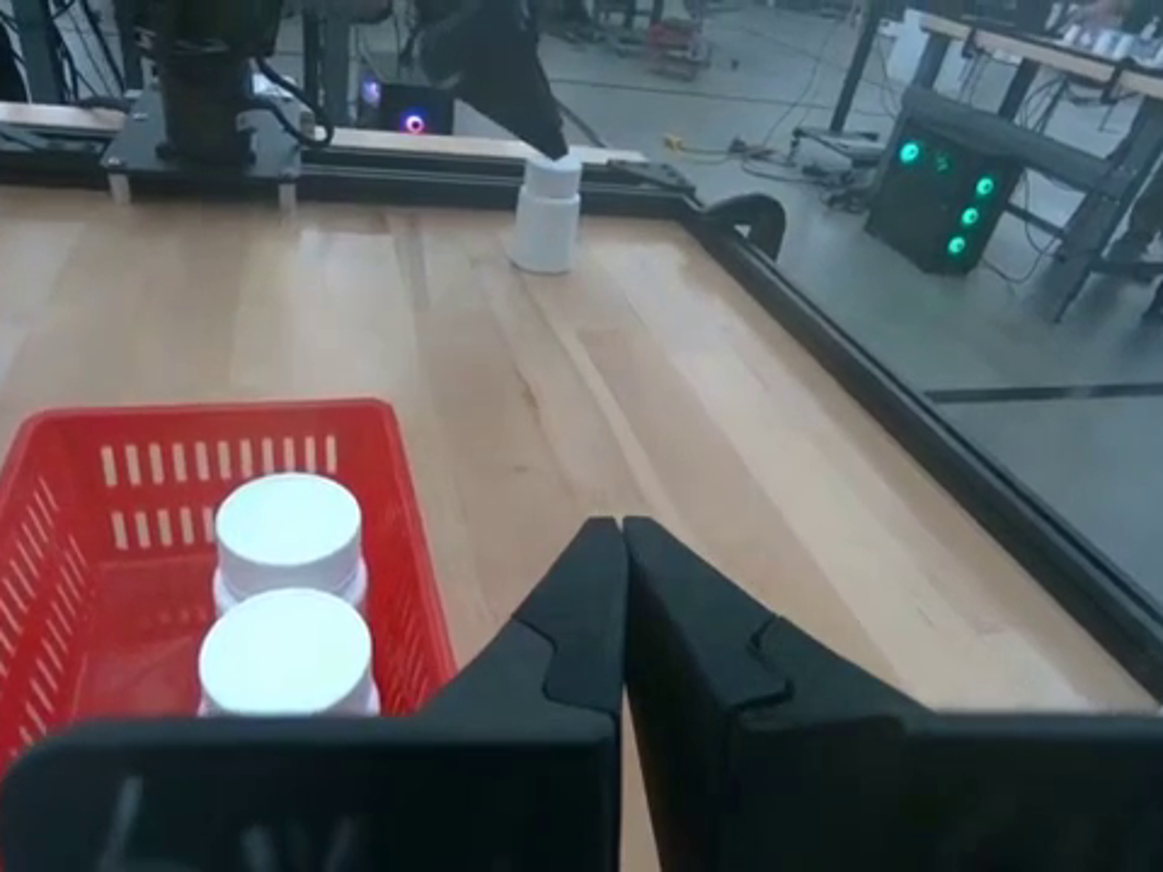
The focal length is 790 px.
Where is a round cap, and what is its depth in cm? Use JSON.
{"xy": [289, 645], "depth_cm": 16.6}
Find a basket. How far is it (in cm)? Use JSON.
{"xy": [78, 614], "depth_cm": 24.4}
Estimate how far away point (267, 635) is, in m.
0.167
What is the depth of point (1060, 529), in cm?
33.8
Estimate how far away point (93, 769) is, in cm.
3.3
